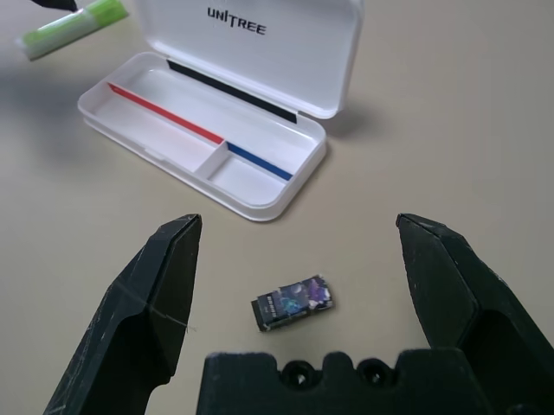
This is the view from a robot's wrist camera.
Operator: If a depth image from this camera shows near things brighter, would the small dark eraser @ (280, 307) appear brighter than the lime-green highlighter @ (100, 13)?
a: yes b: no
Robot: a
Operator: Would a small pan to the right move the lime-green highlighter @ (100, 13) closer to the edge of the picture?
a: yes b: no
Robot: a
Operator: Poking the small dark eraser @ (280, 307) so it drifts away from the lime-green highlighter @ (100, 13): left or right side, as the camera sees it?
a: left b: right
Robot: a
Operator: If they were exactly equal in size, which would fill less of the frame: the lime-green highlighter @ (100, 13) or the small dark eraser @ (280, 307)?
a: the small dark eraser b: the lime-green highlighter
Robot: b
